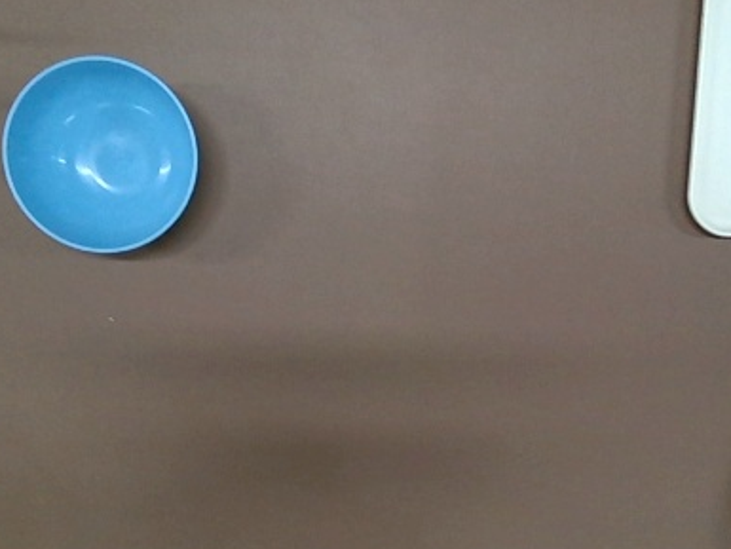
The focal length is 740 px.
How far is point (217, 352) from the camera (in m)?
0.582
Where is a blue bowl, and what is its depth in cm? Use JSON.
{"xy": [97, 135], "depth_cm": 54.0}
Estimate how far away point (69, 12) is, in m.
0.542
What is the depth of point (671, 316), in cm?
59.0
